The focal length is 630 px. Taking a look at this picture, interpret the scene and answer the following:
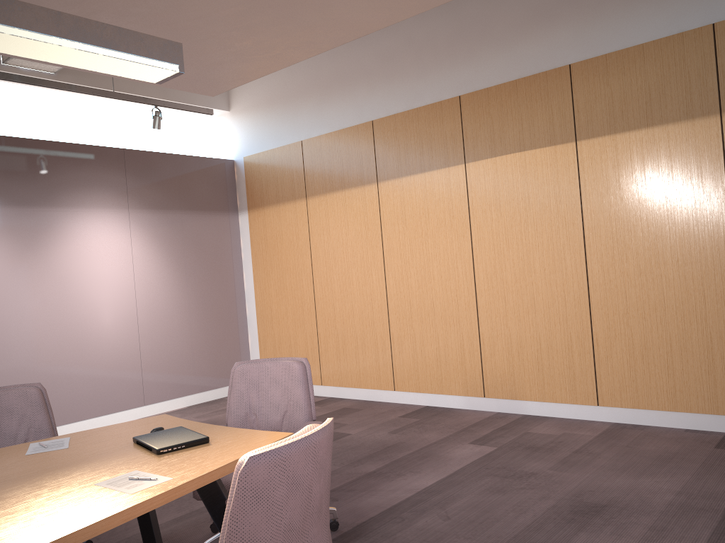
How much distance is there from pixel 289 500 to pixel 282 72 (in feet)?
21.6

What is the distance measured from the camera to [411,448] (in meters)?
4.97

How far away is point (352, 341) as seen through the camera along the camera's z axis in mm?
7073

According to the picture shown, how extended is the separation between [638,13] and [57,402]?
6398 mm

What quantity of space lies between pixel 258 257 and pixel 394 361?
243 cm

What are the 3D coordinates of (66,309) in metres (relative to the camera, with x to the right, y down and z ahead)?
(-3.05, 0.39, 6.47)

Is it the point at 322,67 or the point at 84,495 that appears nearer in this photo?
the point at 84,495

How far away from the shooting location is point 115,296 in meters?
6.88

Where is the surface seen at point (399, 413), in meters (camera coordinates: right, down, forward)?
(0.37, 1.41, 6.19)

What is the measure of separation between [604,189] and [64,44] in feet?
13.7

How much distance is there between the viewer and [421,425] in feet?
18.6

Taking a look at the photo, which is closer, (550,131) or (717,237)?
(717,237)

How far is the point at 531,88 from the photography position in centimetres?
555

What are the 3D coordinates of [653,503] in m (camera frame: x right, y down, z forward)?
(1.63, 1.30, 3.51)

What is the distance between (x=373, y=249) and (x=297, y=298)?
1.33 m

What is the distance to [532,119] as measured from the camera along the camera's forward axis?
5.56 m

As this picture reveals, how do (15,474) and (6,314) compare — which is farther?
(6,314)

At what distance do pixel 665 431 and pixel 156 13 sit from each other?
4.68 metres

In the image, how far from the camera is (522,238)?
5.68 m

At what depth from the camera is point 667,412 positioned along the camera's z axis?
4970 millimetres

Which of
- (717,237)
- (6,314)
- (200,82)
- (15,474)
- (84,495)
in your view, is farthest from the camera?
(6,314)

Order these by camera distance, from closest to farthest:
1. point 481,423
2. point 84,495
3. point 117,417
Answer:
1. point 84,495
2. point 481,423
3. point 117,417

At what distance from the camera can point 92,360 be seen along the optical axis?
664cm
